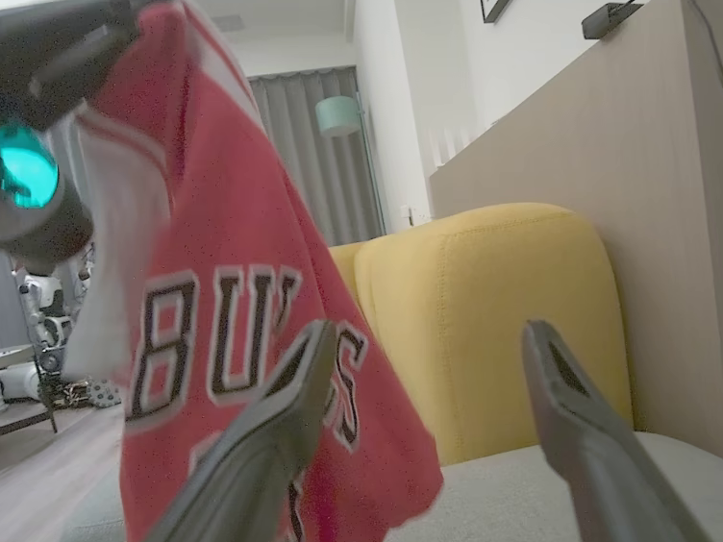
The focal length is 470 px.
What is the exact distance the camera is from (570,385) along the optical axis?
87 mm

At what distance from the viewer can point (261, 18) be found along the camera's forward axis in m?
3.56

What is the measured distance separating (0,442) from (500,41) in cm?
291.9

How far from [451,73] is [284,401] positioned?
2118 millimetres

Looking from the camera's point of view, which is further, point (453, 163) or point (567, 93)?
point (453, 163)

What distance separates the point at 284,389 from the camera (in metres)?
0.09

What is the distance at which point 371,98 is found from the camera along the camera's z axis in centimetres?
314.8

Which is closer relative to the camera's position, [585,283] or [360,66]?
[585,283]

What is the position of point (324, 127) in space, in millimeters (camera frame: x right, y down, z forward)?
(-244, -991, 3402)

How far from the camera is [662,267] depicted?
593mm

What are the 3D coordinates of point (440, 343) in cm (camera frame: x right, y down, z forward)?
(11.6, 10.6, 67.7)

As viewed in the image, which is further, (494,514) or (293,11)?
(293,11)

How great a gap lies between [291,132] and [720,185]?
3.63 meters

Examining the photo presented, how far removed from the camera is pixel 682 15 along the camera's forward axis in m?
0.49

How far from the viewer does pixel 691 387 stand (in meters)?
0.57

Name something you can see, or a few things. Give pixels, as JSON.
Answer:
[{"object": "red white-trimmed mesh jersey", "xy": [240, 236]}]

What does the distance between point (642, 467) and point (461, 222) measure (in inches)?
26.05

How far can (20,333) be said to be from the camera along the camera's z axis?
148.31 inches
